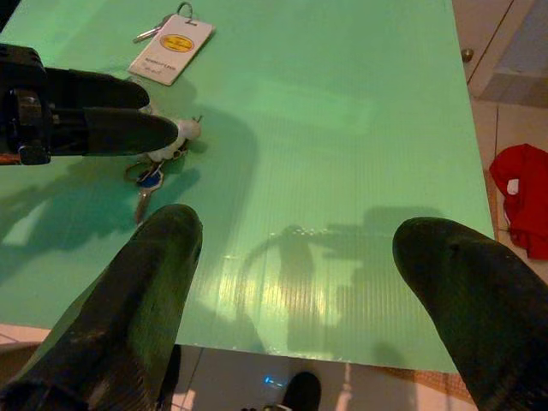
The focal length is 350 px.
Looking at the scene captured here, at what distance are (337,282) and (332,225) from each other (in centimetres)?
3.8

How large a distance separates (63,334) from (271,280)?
16.3 cm

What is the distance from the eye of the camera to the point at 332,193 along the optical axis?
236mm

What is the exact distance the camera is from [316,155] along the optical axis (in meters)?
0.25

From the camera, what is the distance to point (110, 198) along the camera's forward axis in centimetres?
25.2

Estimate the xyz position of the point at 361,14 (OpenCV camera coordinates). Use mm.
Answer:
(81, -176, 317)

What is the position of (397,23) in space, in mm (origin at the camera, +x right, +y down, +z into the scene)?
(111, -162, 307)

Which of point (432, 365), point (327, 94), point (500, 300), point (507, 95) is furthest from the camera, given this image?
point (507, 95)

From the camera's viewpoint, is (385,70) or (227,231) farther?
(385,70)

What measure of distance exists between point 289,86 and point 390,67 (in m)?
0.09

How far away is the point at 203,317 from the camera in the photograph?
20.9 cm

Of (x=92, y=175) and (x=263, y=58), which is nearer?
(x=92, y=175)

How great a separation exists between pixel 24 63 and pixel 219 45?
0.594 ft

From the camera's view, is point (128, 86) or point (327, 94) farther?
point (327, 94)

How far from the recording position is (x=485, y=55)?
80.7cm

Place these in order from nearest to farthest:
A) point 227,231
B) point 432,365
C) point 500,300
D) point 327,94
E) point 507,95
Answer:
point 500,300 → point 432,365 → point 227,231 → point 327,94 → point 507,95

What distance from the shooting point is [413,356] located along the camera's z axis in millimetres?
185

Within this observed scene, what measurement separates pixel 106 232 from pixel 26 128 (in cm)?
9.3

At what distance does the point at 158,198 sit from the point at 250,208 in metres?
0.07

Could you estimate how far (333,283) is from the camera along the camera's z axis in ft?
0.69

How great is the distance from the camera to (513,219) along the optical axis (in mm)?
771

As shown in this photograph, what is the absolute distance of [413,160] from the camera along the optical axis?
0.790ft

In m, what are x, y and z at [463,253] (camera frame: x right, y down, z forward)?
(0.041, 0.011, 0.075)
